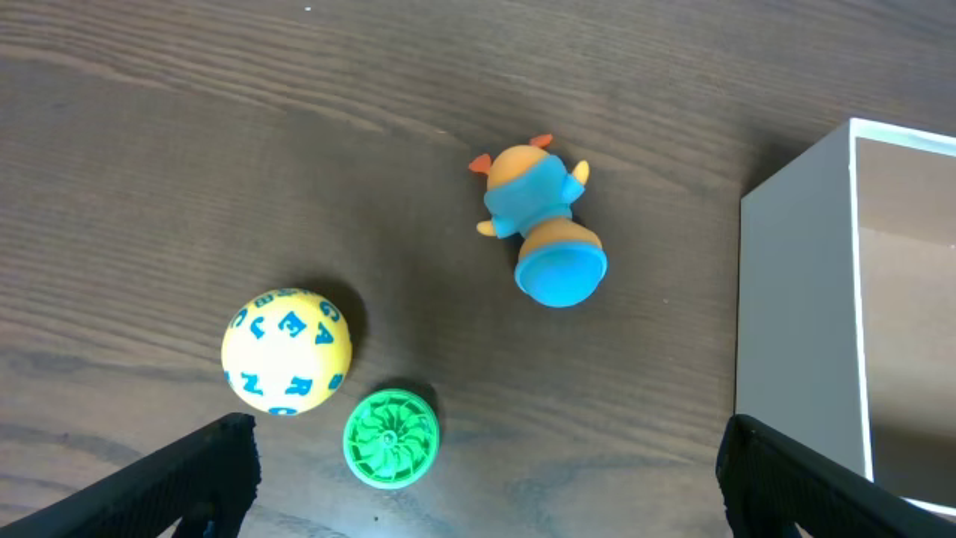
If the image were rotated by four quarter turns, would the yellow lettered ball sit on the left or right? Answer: left
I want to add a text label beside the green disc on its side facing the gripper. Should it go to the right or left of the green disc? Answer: right
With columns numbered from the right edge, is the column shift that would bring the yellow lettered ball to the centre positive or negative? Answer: negative
